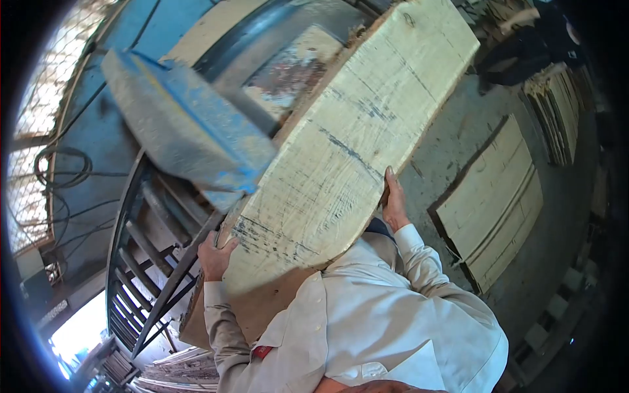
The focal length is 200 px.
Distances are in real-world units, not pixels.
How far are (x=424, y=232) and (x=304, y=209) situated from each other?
1.36 metres

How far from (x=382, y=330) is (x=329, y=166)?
355 mm

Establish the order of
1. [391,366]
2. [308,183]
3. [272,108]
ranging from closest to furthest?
[391,366] < [308,183] < [272,108]

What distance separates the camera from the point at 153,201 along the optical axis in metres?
0.55

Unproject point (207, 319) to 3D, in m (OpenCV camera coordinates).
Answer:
(-0.271, 0.304, 0.381)

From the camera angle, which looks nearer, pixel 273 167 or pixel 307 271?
pixel 273 167

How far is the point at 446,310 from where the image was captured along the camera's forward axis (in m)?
0.19

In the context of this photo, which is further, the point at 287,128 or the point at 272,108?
the point at 272,108

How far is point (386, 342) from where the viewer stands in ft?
0.57

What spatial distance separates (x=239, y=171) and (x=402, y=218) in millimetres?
394

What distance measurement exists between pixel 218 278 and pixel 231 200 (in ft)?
0.76

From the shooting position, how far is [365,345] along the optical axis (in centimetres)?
18.1

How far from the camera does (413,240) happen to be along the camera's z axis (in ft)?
1.48

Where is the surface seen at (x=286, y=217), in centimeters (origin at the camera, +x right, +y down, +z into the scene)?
(-7.3, 4.7, 48.8)

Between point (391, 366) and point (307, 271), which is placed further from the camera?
point (307, 271)

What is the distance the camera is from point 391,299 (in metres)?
0.26

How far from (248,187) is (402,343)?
1.136ft

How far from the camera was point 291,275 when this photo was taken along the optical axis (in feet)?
1.86

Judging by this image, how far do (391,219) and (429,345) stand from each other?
1.203 ft

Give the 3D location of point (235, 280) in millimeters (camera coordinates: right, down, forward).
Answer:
(-244, 249, 539)

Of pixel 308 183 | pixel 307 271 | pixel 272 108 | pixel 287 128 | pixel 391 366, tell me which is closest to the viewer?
pixel 391 366

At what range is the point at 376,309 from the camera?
0.24 metres

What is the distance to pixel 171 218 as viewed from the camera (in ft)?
1.83
